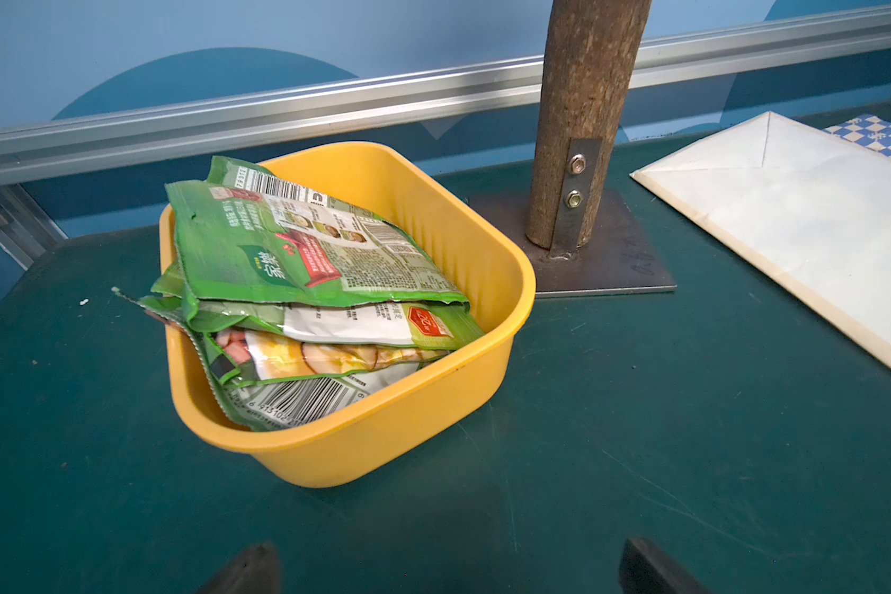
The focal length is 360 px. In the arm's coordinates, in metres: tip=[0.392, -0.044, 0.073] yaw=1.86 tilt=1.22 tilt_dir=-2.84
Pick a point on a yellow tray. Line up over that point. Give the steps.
Yellow tray: at (325, 453)
Going straight down, the gripper lands at: (460, 591)
Error right in the picture ≈ -0.049 m
Error up in the picture ≈ 0.034 m
Picture right, in the arm's axes = (cos(yaw), sin(yaw)) = (cos(1.86), sin(1.86)) = (-0.285, 0.958)
Picture up, in the arm's axes = (-sin(yaw), cos(yaw)) = (-0.958, -0.285)
Move = error right × picture right + error up × picture up = -0.049 × (-0.285, 0.958) + 0.034 × (-0.958, -0.285) = (-0.019, -0.057) m
Goal = tip + move = (0.392, -0.044) + (-0.019, -0.057) = (0.373, -0.101) m
Length of the move = √((-0.019)² + (-0.057)²) = 0.060 m
Lined up before moving (within 0.02 m)? 0.060 ≥ 0.02, so no
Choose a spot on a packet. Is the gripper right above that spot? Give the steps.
Packet: at (427, 325)
Going straight down, the gripper lands at: (460, 591)
Error right in the picture ≈ -0.013 m
Error up in the picture ≈ 0.102 m
Picture right, in the arm's axes = (cos(yaw), sin(yaw)) = (cos(1.86), sin(1.86)) = (-0.285, 0.958)
Picture up, in the arm's axes = (-sin(yaw), cos(yaw)) = (-0.958, -0.285)
Move = error right × picture right + error up × picture up = -0.013 × (-0.285, 0.958) + 0.102 × (-0.958, -0.285) = (-0.094, -0.042) m
Goal = tip + move = (0.392, -0.044) + (-0.094, -0.042) = (0.298, -0.086) m
Length of the move = √((-0.094)² + (-0.042)²) = 0.103 m
Lined up (within 0.02 m)? 0.103 ≥ 0.02, so no
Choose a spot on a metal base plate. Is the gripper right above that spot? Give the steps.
Metal base plate: at (614, 266)
Going straight down, the gripper lands at: (460, 591)
Error right in the picture ≈ 0.115 m
Error up in the picture ≈ 0.180 m
Picture right, in the arm's axes = (cos(yaw), sin(yaw)) = (cos(1.86), sin(1.86)) = (-0.285, 0.958)
Picture up, in the arm's axes = (-sin(yaw), cos(yaw)) = (-0.958, -0.285)
Move = error right × picture right + error up × picture up = 0.115 × (-0.285, 0.958) + 0.180 × (-0.958, -0.285) = (-0.205, 0.059) m
Goal = tip + move = (0.392, -0.044) + (-0.205, 0.059) = (0.187, 0.015) m
Length of the move = √((-0.205)² + 0.059²) = 0.213 m
Lined up (within 0.02 m)? 0.213 ≥ 0.02, so no
